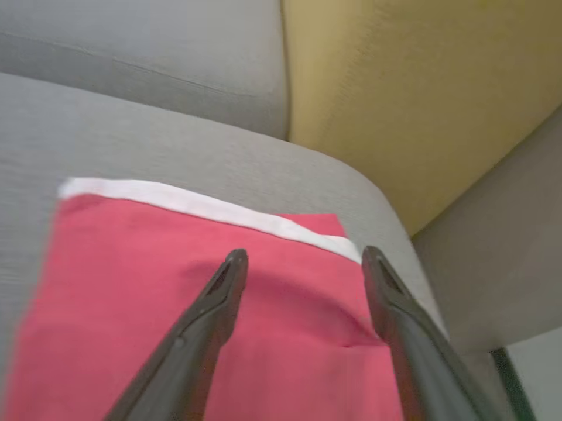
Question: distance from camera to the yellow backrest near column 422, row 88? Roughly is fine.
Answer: roughly 33 cm

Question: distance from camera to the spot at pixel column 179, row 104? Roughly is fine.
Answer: roughly 38 cm

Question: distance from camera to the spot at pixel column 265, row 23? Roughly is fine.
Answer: roughly 61 cm

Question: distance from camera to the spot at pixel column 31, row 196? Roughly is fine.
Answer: roughly 17 cm

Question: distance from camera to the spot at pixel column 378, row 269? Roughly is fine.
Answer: roughly 9 cm

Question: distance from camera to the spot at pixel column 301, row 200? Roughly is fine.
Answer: roughly 26 cm

